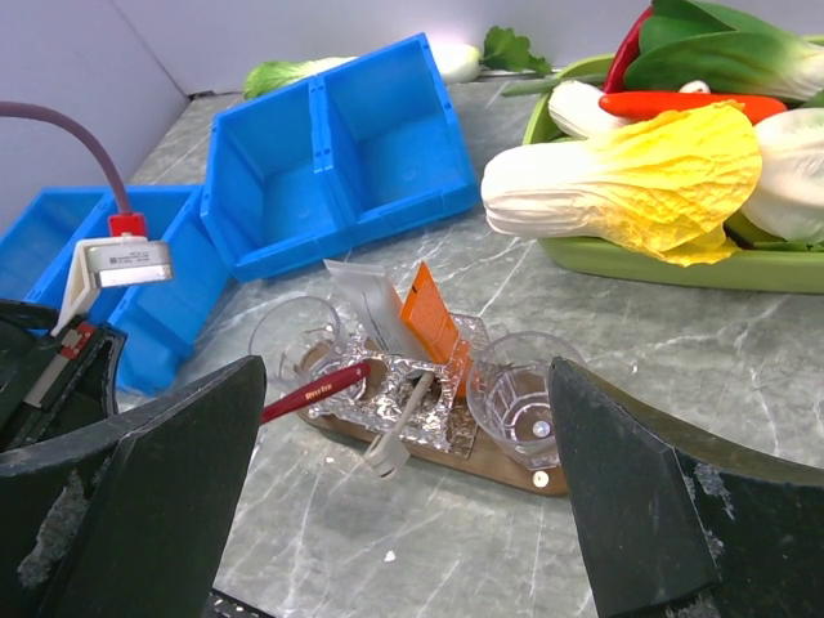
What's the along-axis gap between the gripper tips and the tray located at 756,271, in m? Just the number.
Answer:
0.203
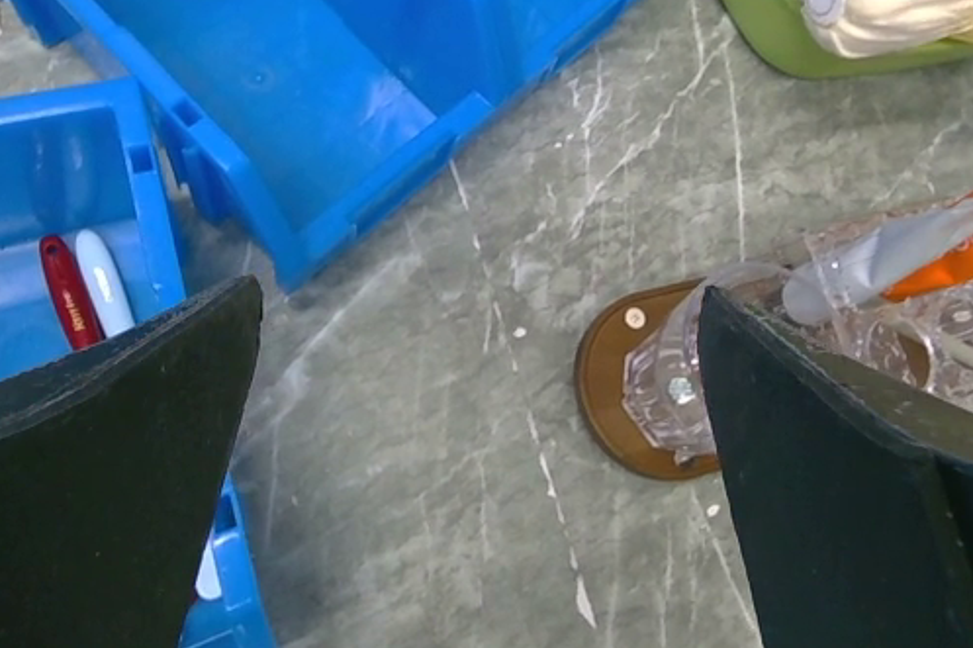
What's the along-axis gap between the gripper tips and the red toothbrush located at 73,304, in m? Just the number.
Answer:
0.108
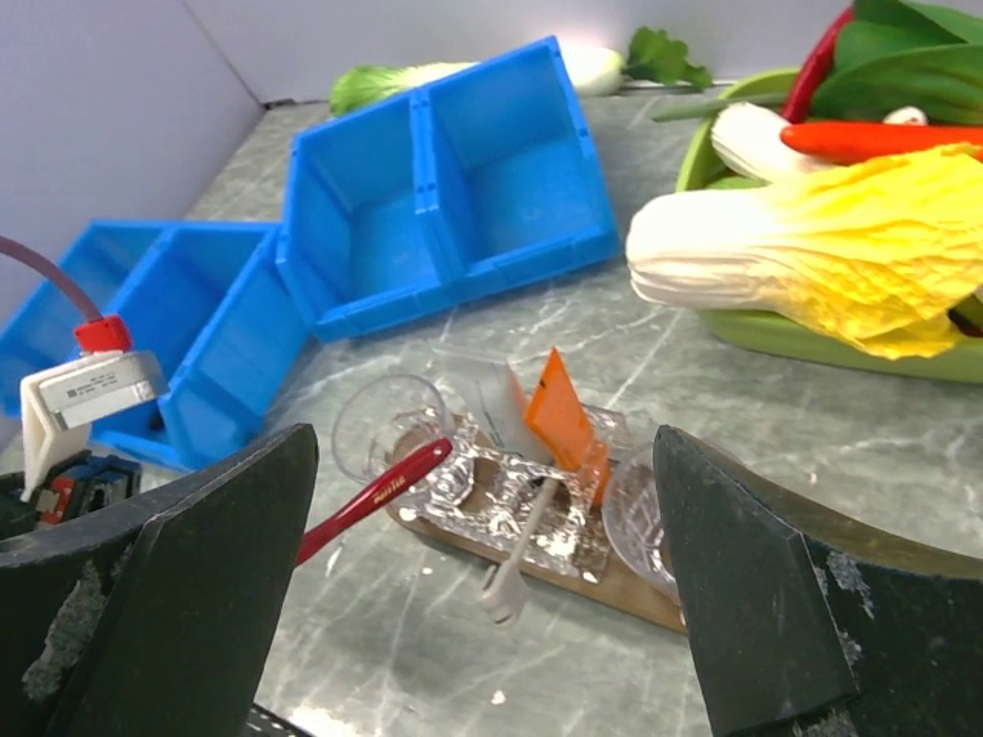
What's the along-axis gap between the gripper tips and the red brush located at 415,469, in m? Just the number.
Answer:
0.082
